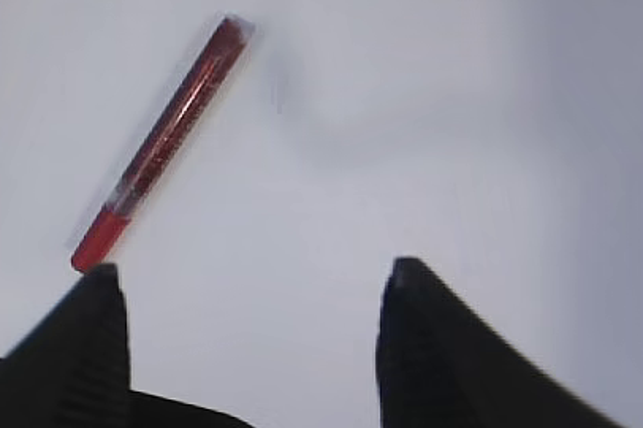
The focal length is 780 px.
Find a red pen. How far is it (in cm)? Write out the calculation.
Pixel: (165, 145)
Edges: (81, 271), (240, 21)
Apparent span = sqrt((240 - 81)**2 + (271 - 21)**2) = 296 px
True span ~ 13.1 cm
Depth = focal length * true span / apparent span = 780 * 13.1 / 296 = 34.5 cm
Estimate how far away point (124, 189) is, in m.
0.335
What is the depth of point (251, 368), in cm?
34.7
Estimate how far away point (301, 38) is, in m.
0.322
